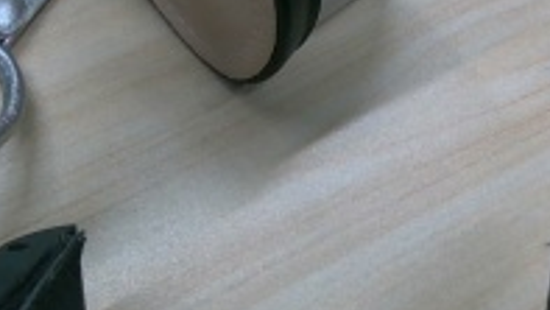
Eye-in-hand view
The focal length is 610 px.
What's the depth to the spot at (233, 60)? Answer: 12.8 cm
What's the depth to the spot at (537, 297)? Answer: 11.9 cm
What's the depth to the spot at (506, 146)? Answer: 13.6 cm
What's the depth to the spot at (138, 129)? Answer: 13.0 cm
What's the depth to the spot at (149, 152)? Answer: 12.8 cm
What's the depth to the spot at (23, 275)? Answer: 7.2 cm
